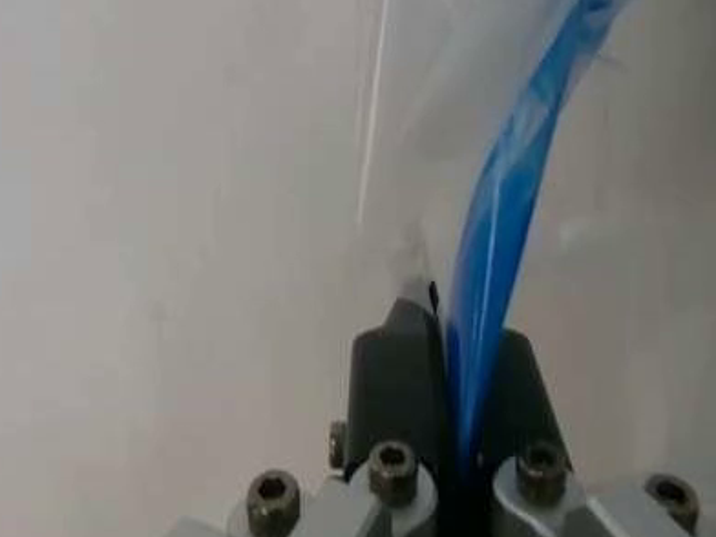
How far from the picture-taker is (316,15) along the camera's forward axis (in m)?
0.353

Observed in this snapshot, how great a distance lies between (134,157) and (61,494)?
0.705 ft

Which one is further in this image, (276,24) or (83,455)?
(83,455)

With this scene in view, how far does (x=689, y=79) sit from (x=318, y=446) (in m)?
0.315

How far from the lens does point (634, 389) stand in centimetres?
45.6

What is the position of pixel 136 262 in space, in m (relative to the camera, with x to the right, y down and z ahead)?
(-0.145, -0.002, 0.396)

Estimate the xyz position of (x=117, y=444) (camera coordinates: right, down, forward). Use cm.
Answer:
(-17.8, 9.9, 44.1)

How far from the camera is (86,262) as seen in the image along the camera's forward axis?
0.394 m

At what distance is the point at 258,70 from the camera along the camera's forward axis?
14.24 inches

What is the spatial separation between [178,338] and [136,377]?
4.0 centimetres

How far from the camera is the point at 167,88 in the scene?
0.362 meters

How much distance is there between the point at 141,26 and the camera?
0.350 meters

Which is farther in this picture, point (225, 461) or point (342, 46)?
point (225, 461)

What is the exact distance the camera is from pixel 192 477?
17.92 inches

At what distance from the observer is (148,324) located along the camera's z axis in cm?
41.1

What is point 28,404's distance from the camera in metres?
0.426

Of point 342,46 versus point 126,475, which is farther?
point 126,475

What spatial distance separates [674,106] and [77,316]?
40.4 cm

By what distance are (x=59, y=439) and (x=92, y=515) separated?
58 millimetres

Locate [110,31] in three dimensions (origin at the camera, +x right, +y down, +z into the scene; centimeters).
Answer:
(-14.1, -10.1, 35.0)

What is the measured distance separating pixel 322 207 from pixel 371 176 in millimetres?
35
